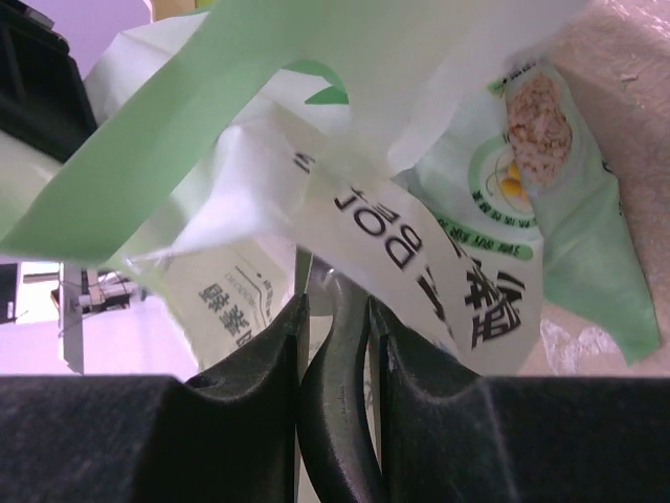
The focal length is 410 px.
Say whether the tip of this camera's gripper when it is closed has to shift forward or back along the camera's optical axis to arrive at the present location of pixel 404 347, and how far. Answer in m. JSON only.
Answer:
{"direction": "back", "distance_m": 0.056}

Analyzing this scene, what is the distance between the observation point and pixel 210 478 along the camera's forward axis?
49mm

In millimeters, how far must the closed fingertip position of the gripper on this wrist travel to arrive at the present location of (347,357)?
40

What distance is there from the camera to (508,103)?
15.6 centimetres

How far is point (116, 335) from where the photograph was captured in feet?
9.247

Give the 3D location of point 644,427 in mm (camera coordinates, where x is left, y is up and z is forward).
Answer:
(-24, -13, 32)

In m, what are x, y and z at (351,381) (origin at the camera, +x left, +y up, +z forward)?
(-0.002, -0.032, 0.106)

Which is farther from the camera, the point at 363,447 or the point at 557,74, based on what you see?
the point at 557,74

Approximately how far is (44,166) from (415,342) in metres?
0.130

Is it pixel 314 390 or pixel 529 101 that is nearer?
pixel 314 390

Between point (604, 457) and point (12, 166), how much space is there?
0.542 feet

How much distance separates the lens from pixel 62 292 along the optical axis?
129.1 centimetres

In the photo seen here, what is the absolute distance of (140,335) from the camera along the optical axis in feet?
9.325

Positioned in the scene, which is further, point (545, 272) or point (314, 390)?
point (545, 272)

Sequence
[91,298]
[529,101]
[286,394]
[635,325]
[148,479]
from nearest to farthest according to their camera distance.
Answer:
[148,479], [286,394], [529,101], [635,325], [91,298]

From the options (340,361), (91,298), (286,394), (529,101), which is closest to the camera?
(286,394)

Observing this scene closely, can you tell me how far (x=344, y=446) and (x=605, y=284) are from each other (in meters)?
0.143

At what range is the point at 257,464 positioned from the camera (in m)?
0.063

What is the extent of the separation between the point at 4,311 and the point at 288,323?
141.4 centimetres

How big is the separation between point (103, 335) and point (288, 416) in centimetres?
320.9

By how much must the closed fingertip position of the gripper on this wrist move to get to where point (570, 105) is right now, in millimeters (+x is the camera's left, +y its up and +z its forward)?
(-95, 78, 17)

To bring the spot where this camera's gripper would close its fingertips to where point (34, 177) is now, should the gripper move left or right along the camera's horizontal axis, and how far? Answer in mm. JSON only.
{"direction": "left", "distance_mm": 98}

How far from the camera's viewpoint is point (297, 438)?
98mm

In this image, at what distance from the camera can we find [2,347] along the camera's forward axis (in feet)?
8.561

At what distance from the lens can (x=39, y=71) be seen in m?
0.163

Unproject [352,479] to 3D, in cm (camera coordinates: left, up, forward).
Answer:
(-0.2, -4.7, 8.7)

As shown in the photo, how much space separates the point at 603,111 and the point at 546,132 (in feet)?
0.177
